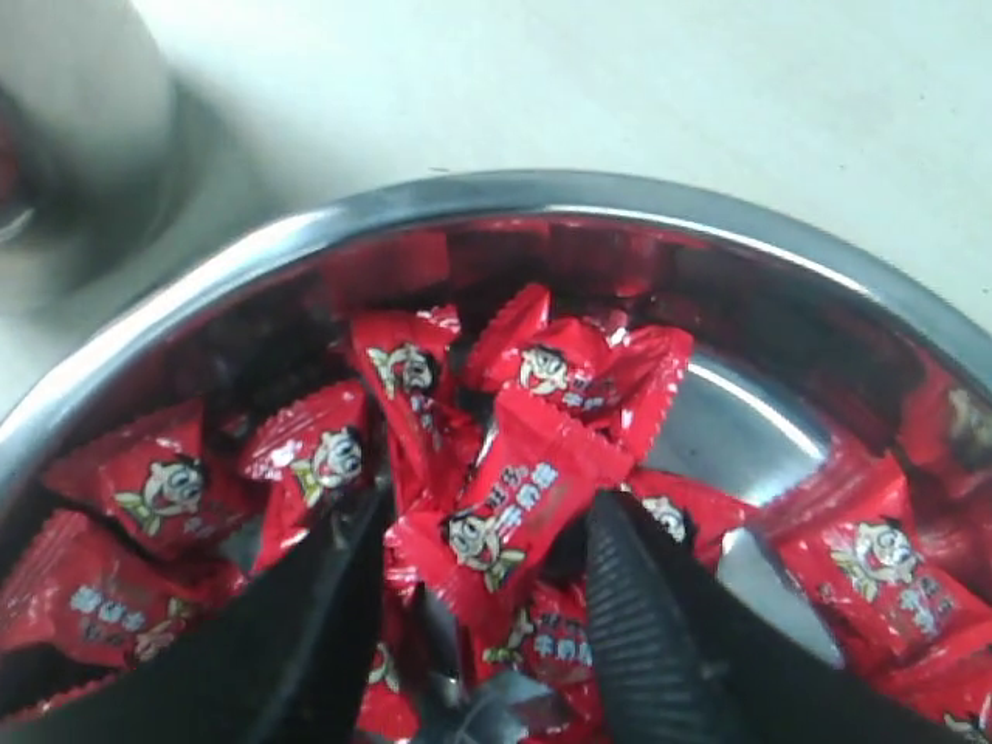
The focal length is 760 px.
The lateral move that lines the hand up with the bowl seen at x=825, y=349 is 64 mm right.
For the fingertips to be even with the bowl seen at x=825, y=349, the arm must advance 33 mm.
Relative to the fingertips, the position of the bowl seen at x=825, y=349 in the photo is higher.
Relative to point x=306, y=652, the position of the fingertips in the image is higher.
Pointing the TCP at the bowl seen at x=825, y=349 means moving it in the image up.
